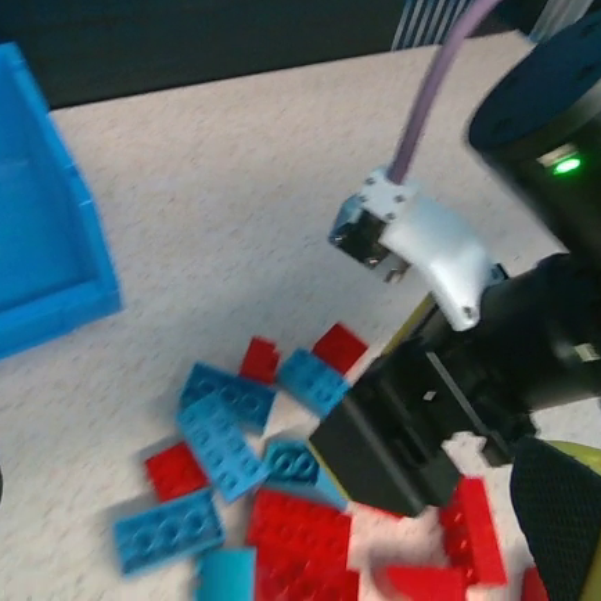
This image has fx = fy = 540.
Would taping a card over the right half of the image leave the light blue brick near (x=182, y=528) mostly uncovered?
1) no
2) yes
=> 2)
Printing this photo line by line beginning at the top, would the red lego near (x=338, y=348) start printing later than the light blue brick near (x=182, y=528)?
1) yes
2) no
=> 2)
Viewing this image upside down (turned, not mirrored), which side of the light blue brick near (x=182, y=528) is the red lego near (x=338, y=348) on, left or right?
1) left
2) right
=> 1)
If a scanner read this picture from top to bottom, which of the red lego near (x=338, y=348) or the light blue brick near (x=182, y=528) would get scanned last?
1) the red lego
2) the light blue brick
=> 2)
